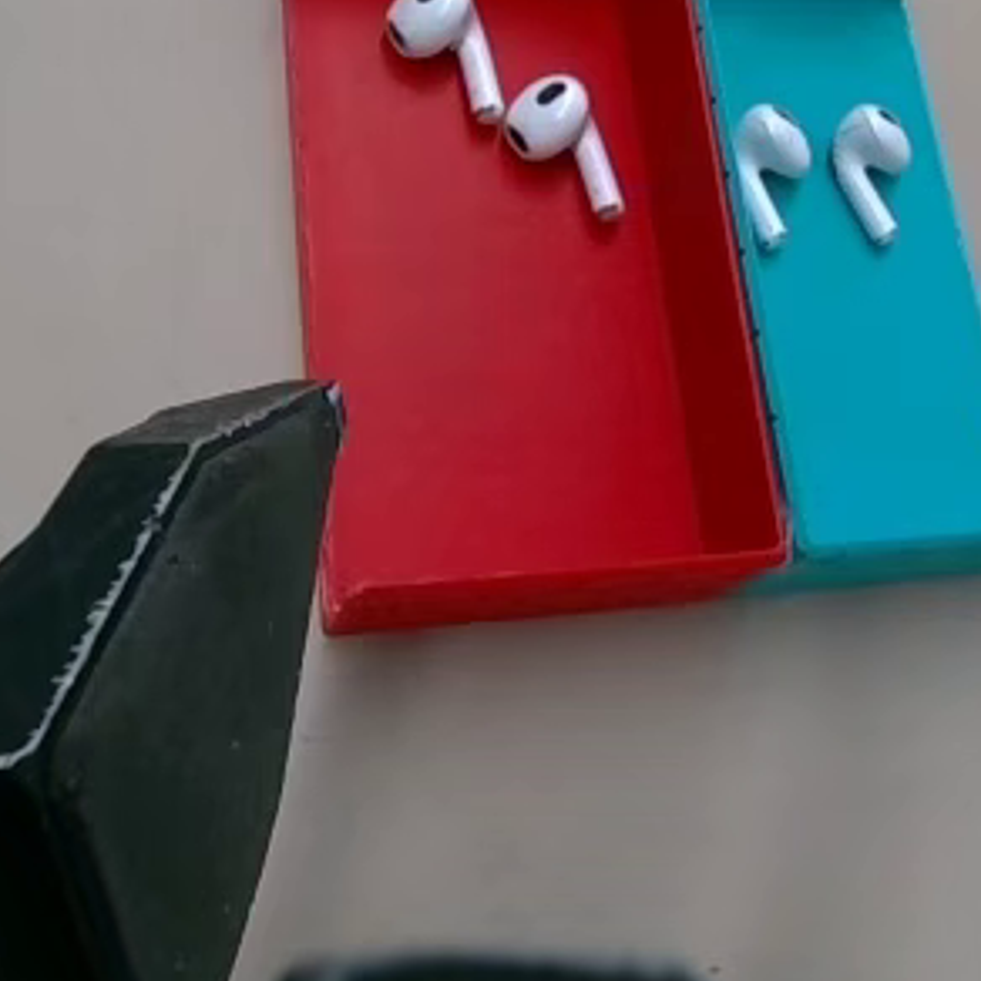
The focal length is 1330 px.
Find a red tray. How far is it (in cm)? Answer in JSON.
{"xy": [556, 451], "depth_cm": 24.4}
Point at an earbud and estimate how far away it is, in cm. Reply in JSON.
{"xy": [435, 18], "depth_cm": 25.6}
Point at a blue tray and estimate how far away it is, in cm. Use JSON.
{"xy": [875, 344], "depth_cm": 28.0}
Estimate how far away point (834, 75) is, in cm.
30.3
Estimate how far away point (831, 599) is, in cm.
25.3
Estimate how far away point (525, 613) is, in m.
0.226
